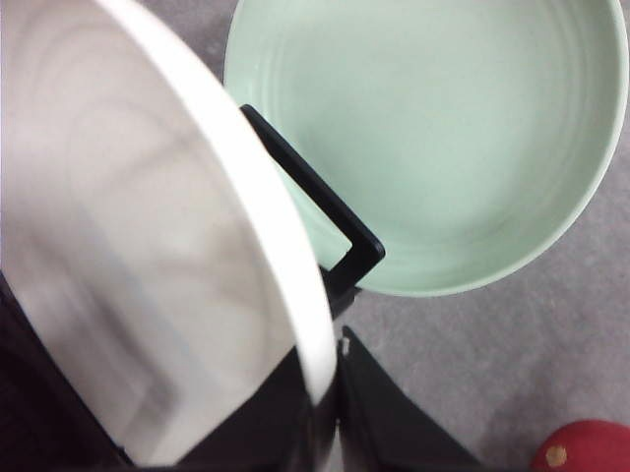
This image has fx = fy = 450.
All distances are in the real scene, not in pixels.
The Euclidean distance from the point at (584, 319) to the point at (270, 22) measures twenty-eight centimetres.
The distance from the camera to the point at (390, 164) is twenty-five centimetres.
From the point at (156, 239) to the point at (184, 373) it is five centimetres.
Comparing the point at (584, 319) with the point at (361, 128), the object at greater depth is the point at (584, 319).
